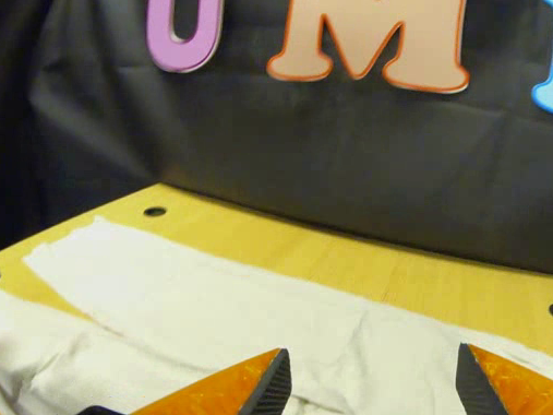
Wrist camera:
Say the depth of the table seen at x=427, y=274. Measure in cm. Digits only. 54.0
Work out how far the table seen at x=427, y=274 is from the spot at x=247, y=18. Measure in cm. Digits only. 62.8
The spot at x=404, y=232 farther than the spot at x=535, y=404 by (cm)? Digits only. 53.7
